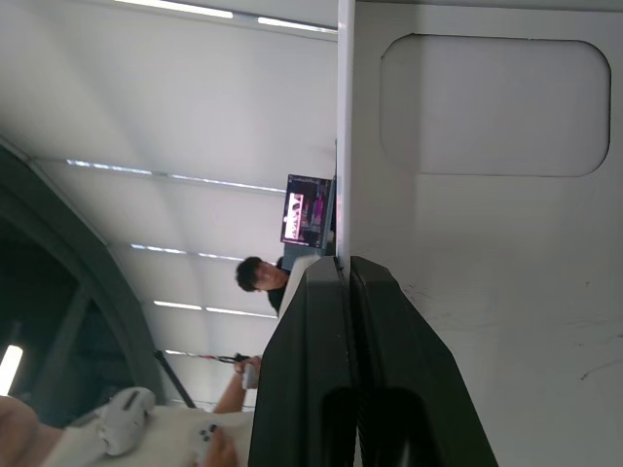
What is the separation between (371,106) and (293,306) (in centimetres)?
7.7

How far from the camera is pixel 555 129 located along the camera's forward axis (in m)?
0.13

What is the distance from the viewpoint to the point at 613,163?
0.13 meters

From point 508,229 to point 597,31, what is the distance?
7.7cm

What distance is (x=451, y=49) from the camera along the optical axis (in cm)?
12.6

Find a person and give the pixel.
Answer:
[257, 276]

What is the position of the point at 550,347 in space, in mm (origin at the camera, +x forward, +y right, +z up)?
(120, 77, -36)

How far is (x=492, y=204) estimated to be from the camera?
0.413 ft

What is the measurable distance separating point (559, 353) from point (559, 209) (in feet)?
0.15

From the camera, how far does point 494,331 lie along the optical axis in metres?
0.12

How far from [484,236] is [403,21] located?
0.245 feet

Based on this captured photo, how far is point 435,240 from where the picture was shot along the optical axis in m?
0.12

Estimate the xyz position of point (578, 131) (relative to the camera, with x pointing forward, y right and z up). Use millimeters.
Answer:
(132, 95, 35)

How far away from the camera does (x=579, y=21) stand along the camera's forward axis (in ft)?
0.43

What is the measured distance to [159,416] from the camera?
0.88 meters
